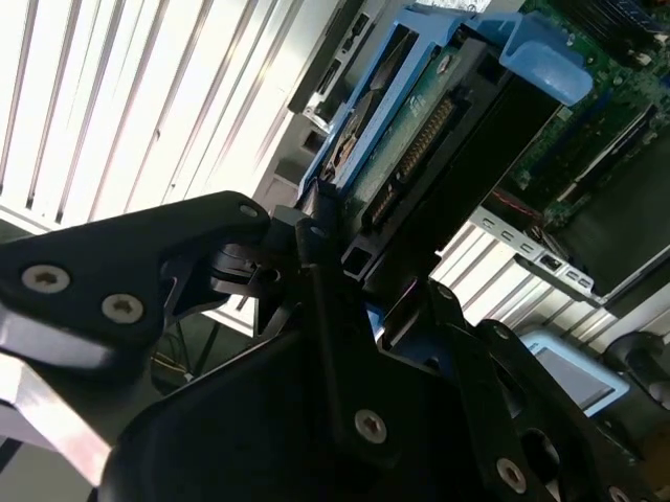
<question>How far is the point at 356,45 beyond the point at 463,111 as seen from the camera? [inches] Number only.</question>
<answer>7.1</answer>
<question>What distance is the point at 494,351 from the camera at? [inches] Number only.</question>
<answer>4.3</answer>
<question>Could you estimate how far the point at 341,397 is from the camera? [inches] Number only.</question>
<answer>2.6</answer>
